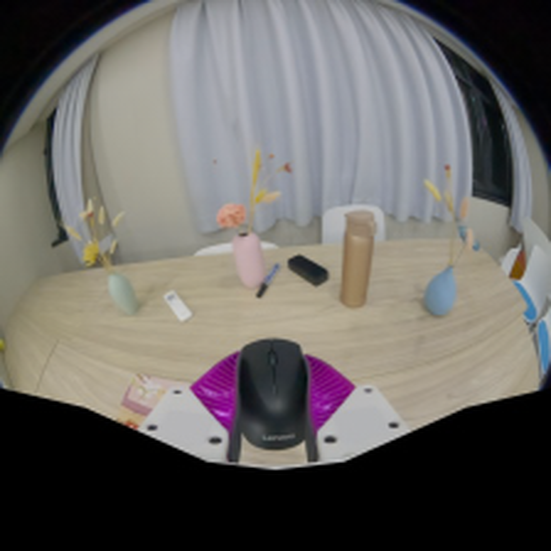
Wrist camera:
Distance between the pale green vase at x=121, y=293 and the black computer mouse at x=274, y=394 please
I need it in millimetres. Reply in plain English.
Around 549 mm.
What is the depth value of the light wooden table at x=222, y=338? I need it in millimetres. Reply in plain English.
It's roughly 443 mm from the lens.
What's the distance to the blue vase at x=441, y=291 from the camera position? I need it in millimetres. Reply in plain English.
It's about 364 mm away.
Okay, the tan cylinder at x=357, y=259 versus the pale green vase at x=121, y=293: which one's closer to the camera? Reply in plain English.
the tan cylinder
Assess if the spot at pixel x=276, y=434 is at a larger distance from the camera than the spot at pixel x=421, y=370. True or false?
False
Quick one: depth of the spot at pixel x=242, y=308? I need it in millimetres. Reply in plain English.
About 515 mm from the camera.
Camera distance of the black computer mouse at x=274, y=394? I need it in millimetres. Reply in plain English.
Depth: 99 mm.
